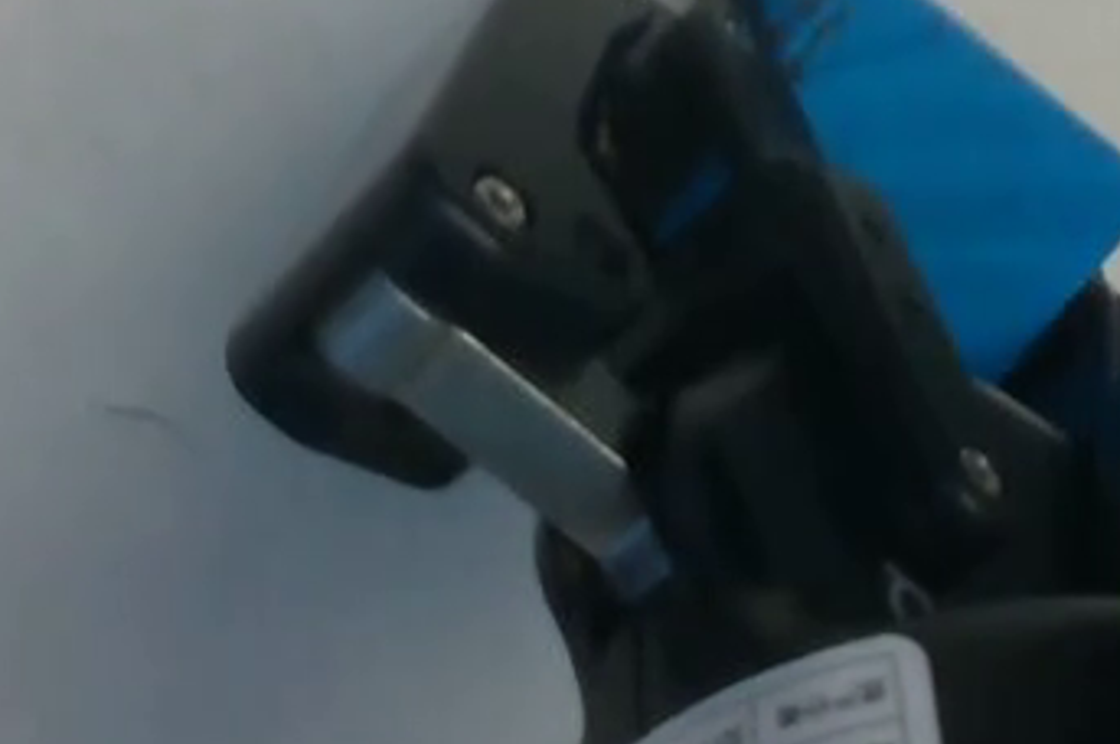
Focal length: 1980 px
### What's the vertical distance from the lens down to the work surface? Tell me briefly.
The camera is at 11.3 inches.

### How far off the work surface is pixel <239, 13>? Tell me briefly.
It's 0.0 inches up.

